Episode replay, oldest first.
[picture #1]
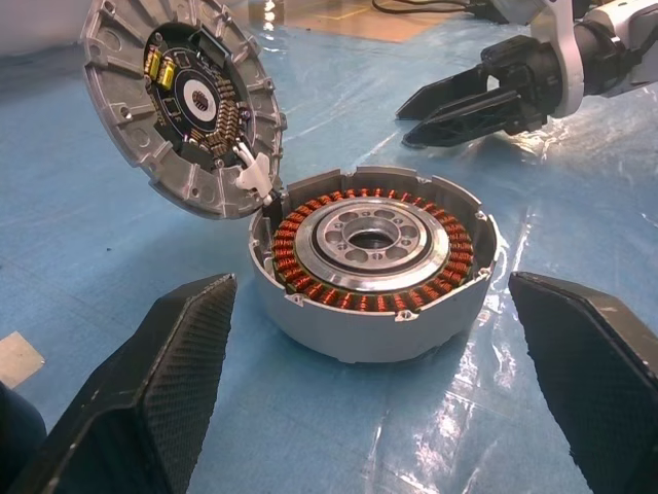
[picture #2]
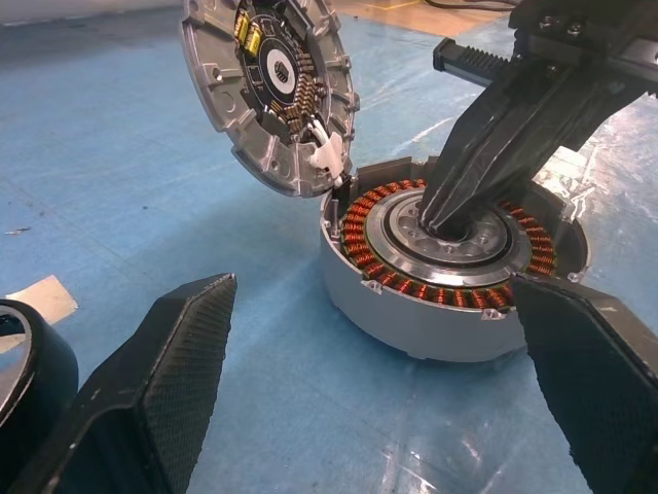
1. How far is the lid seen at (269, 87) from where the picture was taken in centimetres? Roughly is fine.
14 cm.
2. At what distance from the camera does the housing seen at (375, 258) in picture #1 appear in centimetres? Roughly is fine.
15 cm.
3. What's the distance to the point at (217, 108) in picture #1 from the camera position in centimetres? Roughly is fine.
16 cm.
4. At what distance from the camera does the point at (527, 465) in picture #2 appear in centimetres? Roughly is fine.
12 cm.
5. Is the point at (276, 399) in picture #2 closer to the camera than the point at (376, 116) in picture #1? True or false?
True.
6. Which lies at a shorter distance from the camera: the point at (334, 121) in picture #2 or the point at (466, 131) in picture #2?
The point at (466, 131) in picture #2.
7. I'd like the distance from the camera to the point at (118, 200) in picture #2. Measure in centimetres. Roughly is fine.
21 cm.
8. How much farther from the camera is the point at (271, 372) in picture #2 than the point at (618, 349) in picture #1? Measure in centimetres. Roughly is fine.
7 cm.
